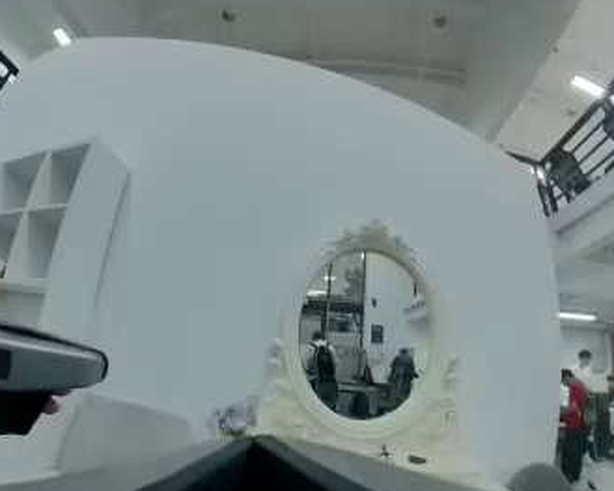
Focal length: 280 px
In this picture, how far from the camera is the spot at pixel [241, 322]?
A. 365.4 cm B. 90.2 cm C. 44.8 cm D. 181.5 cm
B
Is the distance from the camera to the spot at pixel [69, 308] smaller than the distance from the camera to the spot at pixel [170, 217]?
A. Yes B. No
A
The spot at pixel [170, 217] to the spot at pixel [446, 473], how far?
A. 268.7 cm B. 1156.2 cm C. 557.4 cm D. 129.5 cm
D
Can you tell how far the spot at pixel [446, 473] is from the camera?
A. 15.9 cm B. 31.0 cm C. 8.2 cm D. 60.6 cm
D
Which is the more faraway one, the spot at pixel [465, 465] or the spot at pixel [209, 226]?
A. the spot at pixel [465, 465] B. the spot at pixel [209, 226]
B
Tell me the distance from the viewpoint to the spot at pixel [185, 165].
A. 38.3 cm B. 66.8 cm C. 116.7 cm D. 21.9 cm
C
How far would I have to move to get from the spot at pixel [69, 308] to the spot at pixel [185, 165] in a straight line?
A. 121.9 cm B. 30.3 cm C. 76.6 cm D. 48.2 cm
C
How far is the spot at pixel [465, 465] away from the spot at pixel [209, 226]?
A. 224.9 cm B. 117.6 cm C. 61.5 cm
B
